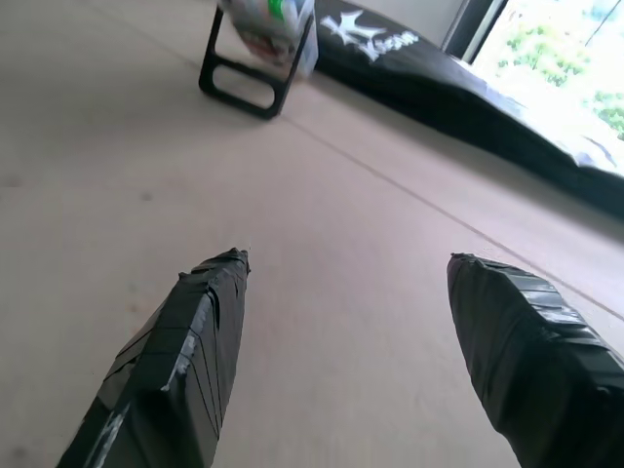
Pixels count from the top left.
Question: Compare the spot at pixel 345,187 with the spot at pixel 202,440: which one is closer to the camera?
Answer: Between the spot at pixel 202,440 and the spot at pixel 345,187, the nearer to the camera turns out to be the spot at pixel 202,440.

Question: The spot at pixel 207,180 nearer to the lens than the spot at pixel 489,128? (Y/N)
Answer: Y

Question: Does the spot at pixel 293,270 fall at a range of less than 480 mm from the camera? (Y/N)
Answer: Y

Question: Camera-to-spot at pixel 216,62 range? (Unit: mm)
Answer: Measured from the camera, the spot at pixel 216,62 is 294 mm away.

